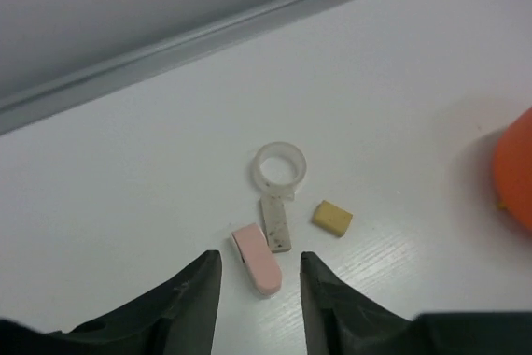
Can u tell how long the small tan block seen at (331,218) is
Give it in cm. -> From one end to the other, the small tan block seen at (331,218) is roughly 3.4 cm.
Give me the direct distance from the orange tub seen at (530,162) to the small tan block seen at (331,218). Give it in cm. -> A string stretched from the orange tub seen at (530,162) to the small tan block seen at (331,218) would measure 17.7 cm.
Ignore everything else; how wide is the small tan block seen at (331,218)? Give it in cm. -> Side to side, the width of the small tan block seen at (331,218) is about 2.3 cm.
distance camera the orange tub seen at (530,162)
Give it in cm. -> The range from the camera to the orange tub seen at (530,162) is 31.1 cm.
